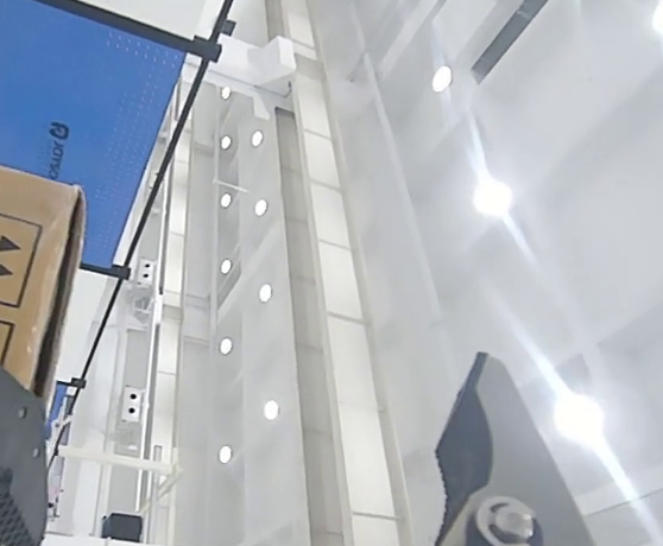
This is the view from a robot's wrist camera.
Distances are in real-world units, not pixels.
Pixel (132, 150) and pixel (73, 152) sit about 0.28 m from each other.
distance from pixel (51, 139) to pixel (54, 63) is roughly 0.36 m
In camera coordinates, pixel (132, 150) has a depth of 2.53 m.
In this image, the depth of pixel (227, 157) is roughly 8.84 m.
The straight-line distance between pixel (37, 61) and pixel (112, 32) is 0.34 m.
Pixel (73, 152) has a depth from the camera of 2.48 m.
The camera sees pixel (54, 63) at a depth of 2.18 m.
